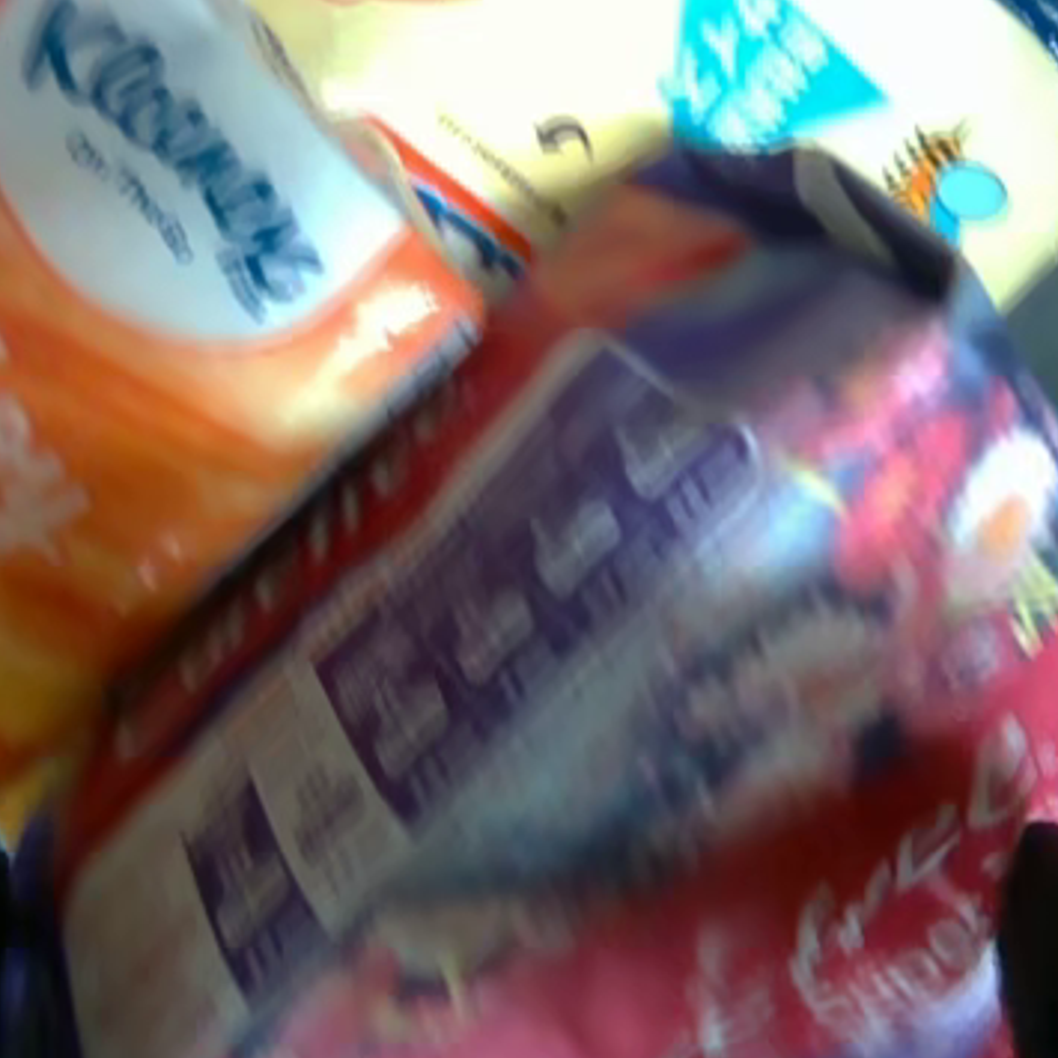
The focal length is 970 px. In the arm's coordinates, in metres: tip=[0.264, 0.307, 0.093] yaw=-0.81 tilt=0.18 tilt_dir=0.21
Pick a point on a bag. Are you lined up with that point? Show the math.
Bag: pixel (579, 770)
Going straight down, the gripper lands at: (478, 875)
Error right in the image ≈ 0.006 m
Error up in the image ≈ 0.022 m
Image right, in the arm's axes = (cos(yaw), sin(yaw)) = (cos(-0.81), sin(-0.81)) = (0.689, -0.724)
Image up, in the arm's axes = (-sin(yaw), cos(yaw)) = (0.724, 0.689)
Move = error right × image right + error up × image up = 0.006 × (0.689, -0.724) + 0.022 × (0.724, 0.689) = (0.020, 0.011) m
Goal = tip + move = (0.264, 0.307) + (0.020, 0.011) = (0.284, 0.318) m
Distance to move = √(0.020² + 0.011²) = 0.023 m
Lined up (within 0.02 m)? 0.023 ≥ 0.02, so no
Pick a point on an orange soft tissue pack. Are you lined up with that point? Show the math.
Orange soft tissue pack: pixel (81, 305)
Going straight down, the gripper lands at: (478, 875)
Error right in the image ≈ -0.034 m
Error up in the image ≈ 0.054 m
Image right, in the arm's axes = (cos(yaw), sin(yaw)) = (cos(-0.81), sin(-0.81)) = (0.689, -0.724)
Image up, in the arm's axes = (-sin(yaw), cos(yaw)) = (0.724, 0.689)
Move = error right × image right + error up × image up = -0.034 × (0.689, -0.724) + 0.054 × (0.724, 0.689) = (0.016, 0.062) m
Goal = tip + move = (0.264, 0.307) + (0.016, 0.062) = (0.280, 0.369) m
Distance to move = √(0.016² + 0.062²) = 0.064 m
Lined up (within 0.02 m)? 0.064 ≥ 0.02, so no
